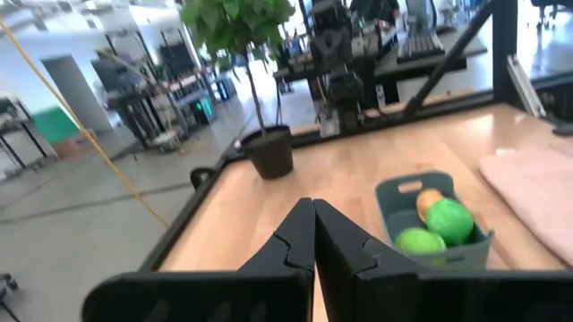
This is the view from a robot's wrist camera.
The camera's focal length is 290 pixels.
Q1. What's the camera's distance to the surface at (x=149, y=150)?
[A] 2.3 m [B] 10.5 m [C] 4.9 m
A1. [C]

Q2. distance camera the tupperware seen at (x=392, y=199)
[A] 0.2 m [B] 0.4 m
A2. [B]

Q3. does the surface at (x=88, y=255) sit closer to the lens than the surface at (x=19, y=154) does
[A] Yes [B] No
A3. [A]

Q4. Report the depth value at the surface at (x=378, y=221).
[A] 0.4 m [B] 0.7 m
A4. [A]

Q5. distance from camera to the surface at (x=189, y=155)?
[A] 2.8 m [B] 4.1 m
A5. [B]

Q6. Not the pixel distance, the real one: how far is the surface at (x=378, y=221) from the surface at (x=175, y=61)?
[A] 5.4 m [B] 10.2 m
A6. [A]

